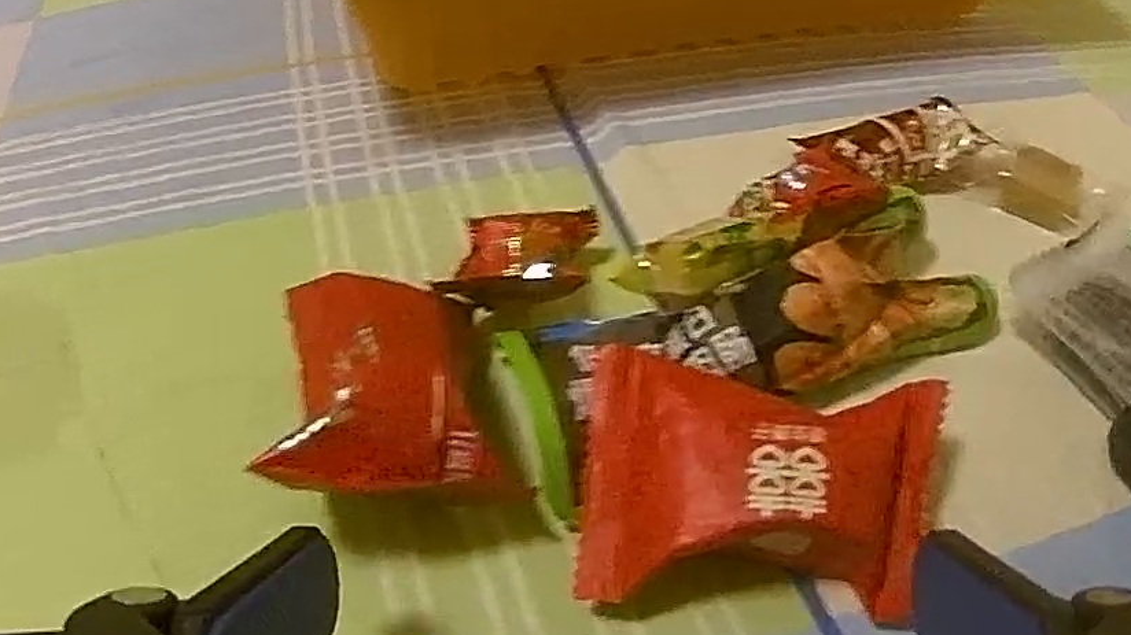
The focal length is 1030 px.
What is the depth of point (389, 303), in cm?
19.6
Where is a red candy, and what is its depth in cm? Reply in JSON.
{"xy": [696, 462], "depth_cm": 17.7}
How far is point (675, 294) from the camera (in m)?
0.222
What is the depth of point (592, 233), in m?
0.245
